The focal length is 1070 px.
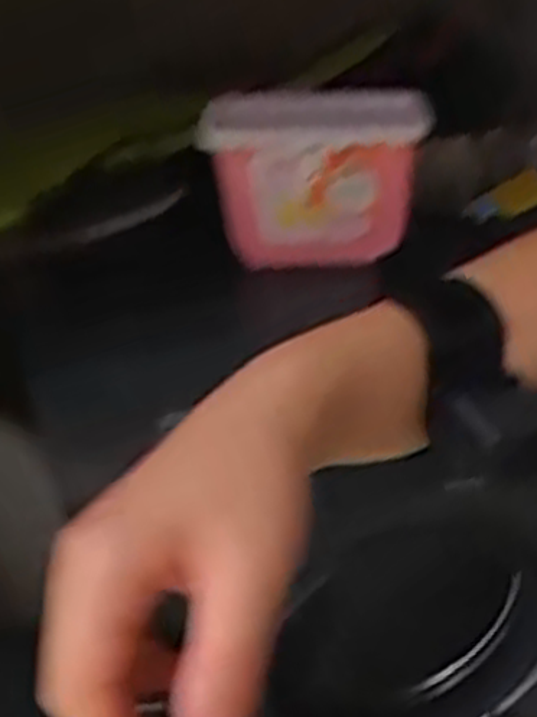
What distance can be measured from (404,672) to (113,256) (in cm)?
53.0

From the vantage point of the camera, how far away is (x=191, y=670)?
12.02 inches

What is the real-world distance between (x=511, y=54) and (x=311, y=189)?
339 mm

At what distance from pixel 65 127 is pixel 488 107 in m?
0.47

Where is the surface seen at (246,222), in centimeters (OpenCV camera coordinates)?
(-1.7, -10.6, 87.3)

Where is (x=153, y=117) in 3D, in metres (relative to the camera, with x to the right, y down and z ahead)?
(-0.118, -0.250, 1.184)

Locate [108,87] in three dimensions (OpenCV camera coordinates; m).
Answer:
(-0.174, -0.297, 1.256)

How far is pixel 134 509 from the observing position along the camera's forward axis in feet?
1.03

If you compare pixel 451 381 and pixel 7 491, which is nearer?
pixel 451 381

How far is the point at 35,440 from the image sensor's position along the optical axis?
1.18 meters

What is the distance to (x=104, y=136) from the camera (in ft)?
4.19

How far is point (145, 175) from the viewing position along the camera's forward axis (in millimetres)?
960

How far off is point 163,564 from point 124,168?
0.69 meters

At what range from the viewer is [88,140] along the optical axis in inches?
49.97

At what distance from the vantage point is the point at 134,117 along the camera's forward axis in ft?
3.94

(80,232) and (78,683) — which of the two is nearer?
(78,683)

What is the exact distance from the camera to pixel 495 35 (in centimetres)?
106.5

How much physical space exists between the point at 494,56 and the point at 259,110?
12.39 inches

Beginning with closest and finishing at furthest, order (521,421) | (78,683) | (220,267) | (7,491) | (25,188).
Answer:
(78,683) < (521,421) < (220,267) < (7,491) < (25,188)

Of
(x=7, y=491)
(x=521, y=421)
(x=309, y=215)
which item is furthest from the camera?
(x=7, y=491)

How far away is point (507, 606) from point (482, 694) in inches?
4.52

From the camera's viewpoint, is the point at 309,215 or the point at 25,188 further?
the point at 25,188

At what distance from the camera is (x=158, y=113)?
3.882ft
